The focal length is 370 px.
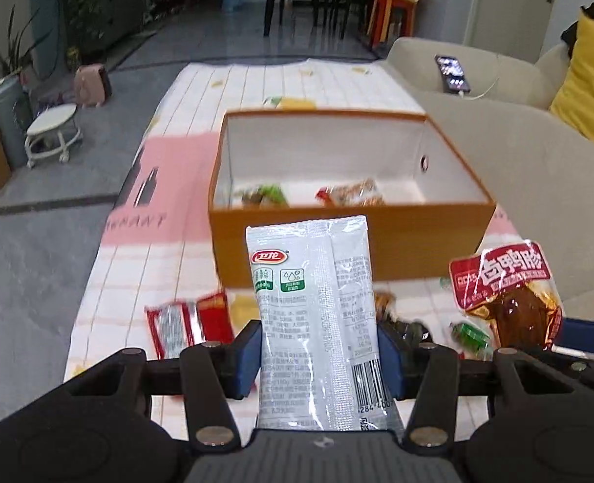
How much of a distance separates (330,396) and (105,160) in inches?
58.40

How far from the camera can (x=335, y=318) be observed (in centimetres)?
13.5

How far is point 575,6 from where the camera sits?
98.3 centimetres

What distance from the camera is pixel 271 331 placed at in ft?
0.439

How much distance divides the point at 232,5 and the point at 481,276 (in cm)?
489.0

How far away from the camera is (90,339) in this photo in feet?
1.102

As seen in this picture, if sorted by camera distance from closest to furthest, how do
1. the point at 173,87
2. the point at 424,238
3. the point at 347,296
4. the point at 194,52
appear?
the point at 347,296 < the point at 424,238 < the point at 173,87 < the point at 194,52

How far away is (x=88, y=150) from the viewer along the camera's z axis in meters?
1.381

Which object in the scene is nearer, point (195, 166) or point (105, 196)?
point (195, 166)

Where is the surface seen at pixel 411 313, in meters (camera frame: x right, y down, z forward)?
(0.124, 0.079, 0.379)

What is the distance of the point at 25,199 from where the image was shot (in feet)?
3.746

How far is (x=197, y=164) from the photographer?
56.9 cm

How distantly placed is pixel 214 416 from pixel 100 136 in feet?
5.763

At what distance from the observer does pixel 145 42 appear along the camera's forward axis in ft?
9.343

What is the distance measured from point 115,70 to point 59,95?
0.570 metres

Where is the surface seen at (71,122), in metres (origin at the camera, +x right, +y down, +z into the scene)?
(-1.032, -0.533, 1.360)

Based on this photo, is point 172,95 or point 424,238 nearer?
point 424,238

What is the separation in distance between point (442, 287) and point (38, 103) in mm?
2469

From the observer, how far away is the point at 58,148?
50.54 inches

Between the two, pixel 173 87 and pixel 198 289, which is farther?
pixel 173 87

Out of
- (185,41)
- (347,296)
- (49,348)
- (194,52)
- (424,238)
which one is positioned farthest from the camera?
(185,41)

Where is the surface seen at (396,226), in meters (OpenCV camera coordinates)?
(0.097, -0.015, 0.346)

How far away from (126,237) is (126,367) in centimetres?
40.7
